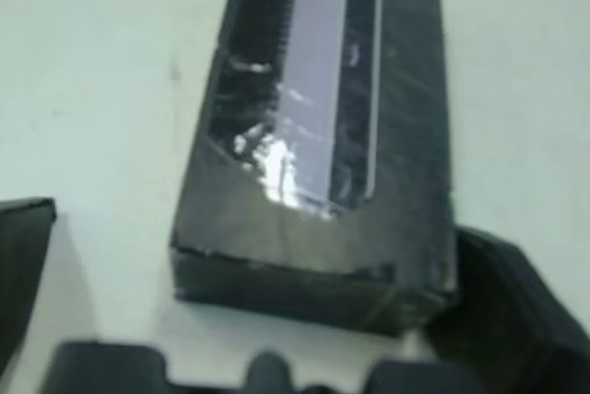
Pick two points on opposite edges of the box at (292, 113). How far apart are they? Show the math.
Actual span ≈ 5.6 cm
Edge pixels: (205, 98), (448, 141)
Span in the image = √((448 - 205)² + (141 - 98)²) = 247 px
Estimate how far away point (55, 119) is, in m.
0.132
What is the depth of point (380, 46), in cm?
12.0
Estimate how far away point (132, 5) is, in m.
0.151
